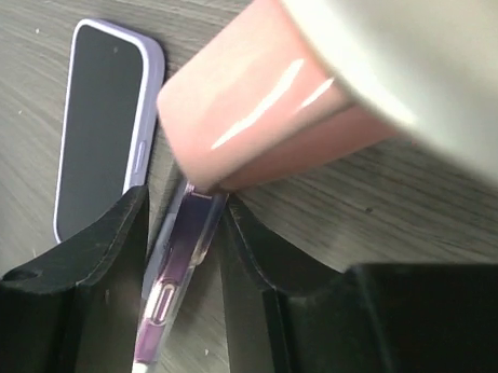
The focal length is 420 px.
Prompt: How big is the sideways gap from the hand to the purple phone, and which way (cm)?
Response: 0.4 to the right

